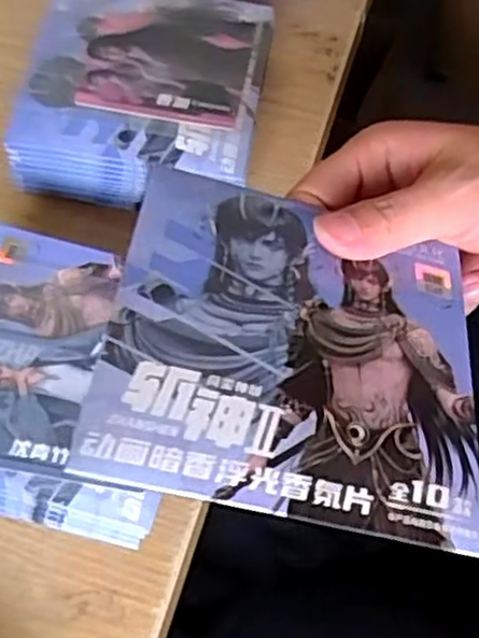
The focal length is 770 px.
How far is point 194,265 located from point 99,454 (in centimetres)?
7.9

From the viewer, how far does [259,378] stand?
0.819ft

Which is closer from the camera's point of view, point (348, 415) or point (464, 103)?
point (348, 415)

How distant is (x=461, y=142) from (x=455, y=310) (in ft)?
0.239

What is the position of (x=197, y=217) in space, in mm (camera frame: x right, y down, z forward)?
(-16, -38, 286)

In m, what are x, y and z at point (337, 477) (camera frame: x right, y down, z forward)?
(0.030, 0.049, 0.236)

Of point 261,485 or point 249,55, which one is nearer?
point 261,485

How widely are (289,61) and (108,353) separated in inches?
13.00

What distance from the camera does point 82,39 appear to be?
45.9 cm

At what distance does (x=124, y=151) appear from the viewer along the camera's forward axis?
43.0 cm

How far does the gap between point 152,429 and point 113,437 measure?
0.012 metres

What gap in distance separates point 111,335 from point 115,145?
0.211m

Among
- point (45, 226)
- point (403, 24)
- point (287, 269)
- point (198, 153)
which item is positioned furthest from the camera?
point (403, 24)

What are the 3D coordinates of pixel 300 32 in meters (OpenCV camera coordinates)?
(0.042, -0.194, 0.515)

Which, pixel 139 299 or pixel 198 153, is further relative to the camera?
pixel 198 153

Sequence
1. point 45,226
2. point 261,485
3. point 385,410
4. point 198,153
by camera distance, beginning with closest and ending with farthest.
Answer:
point 261,485, point 385,410, point 198,153, point 45,226

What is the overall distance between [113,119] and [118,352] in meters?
0.229

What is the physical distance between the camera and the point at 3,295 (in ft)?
1.307

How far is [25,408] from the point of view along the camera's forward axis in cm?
37.6

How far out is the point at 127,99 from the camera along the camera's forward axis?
17.25 inches

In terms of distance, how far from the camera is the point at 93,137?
0.432 meters

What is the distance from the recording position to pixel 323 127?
49.3 centimetres

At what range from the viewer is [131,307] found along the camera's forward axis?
0.256 m
